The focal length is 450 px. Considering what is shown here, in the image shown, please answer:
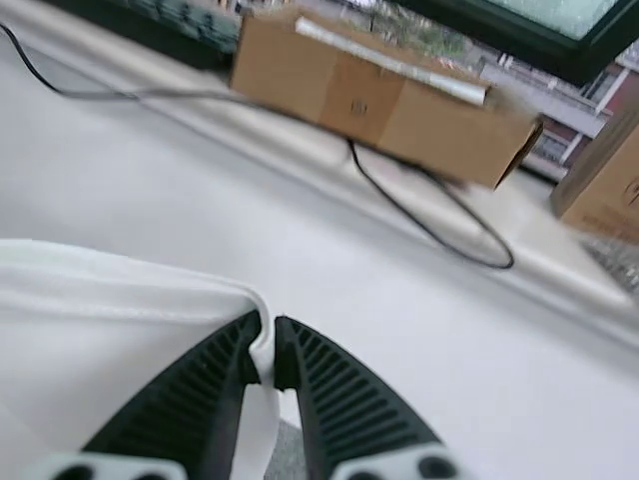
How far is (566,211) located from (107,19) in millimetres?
406

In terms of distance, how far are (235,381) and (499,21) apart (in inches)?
17.69

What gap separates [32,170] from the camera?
0.408 m

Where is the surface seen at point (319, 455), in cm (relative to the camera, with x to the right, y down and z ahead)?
(0.1, 3.9, 8.1)

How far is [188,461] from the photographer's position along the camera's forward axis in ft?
0.260

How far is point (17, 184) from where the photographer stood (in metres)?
0.418

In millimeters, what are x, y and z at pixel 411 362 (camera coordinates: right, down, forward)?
(86, 109, 395)

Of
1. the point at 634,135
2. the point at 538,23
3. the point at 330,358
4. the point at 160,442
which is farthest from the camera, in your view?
the point at 538,23

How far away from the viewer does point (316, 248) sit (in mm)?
373

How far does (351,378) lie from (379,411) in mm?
11

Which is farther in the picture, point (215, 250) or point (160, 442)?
point (215, 250)

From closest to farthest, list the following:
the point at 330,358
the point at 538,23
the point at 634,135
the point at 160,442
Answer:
1. the point at 160,442
2. the point at 330,358
3. the point at 634,135
4. the point at 538,23

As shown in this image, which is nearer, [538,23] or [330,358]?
[330,358]

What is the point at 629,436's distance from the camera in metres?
0.376

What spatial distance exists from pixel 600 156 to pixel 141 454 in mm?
400

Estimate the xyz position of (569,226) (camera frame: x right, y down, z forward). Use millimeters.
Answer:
(212, -8, 377)

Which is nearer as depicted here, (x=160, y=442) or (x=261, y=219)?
(x=160, y=442)

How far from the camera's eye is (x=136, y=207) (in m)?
0.398

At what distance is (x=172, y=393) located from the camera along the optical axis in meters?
0.094

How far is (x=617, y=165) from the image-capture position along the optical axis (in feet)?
1.113

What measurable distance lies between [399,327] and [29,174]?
355mm

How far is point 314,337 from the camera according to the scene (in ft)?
0.374

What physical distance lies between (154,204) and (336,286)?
0.172m
